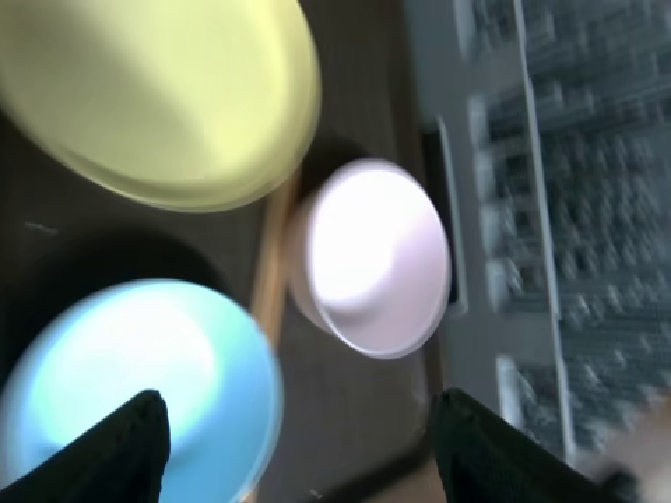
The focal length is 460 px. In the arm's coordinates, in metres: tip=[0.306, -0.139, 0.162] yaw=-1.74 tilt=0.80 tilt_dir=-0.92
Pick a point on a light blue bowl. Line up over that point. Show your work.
Light blue bowl: pixel (158, 334)
Spot straight below the gripper: (107, 343)
Error right in the picture: about 0.026 m
Error up in the picture: about 0.003 m
Picture right, in the arm's axes = (cos(yaw), sin(yaw)) = (cos(-1.74), sin(-1.74)) = (-0.168, -0.986)
Picture up, in the arm's axes = (-sin(yaw), cos(yaw)) = (0.986, -0.168)
Move = error right * picture right + error up * picture up = 0.026 * (-0.168, -0.986) + 0.003 * (0.986, -0.168) = (-0.001, -0.026) m
New position = tip + move = (0.306, -0.139) + (-0.001, -0.026) = (0.305, -0.165) m
Length of the move = sqrt((-0.001)^2 + (-0.026)^2) = 0.026 m
Already lined up (within 0.02 m)? 0.026 >= 0.02, so no
